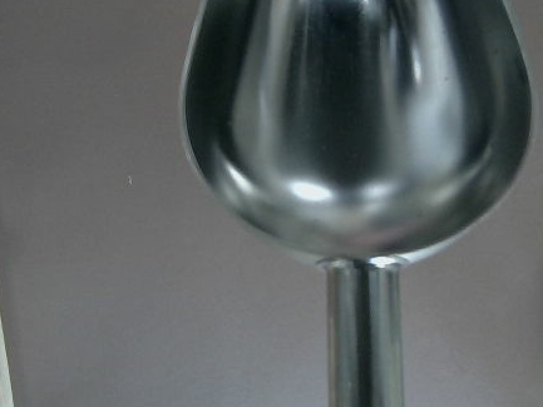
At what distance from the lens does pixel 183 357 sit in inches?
16.47

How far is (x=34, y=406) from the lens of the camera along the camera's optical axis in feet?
1.374

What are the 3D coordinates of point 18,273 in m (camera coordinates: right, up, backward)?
(-0.166, -0.046, -0.396)

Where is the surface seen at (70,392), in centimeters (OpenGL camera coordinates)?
(-14.0, -13.3, -41.8)

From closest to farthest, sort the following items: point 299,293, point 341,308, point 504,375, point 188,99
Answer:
point 341,308
point 188,99
point 299,293
point 504,375

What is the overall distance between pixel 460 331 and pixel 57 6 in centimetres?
35.4

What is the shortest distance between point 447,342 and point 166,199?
233mm

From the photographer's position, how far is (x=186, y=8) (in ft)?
1.197

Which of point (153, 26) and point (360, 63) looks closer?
point (360, 63)

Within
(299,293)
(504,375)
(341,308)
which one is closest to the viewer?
(341,308)

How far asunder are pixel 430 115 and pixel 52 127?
12.31 inches

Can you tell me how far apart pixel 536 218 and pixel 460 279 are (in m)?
0.071

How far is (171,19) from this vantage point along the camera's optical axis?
36.6 centimetres

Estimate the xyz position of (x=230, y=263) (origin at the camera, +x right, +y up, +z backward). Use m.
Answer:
(-0.028, -0.042, -0.404)

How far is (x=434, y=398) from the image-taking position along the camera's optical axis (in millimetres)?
441

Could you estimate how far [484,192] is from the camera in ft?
0.399

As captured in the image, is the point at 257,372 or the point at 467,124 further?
the point at 257,372

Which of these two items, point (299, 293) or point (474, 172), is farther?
point (299, 293)

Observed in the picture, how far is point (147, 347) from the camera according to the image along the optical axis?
0.414 m

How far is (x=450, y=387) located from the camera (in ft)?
1.443

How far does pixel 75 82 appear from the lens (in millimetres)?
371

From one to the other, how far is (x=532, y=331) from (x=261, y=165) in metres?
0.389

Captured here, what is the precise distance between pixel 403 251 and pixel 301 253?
0.021 meters
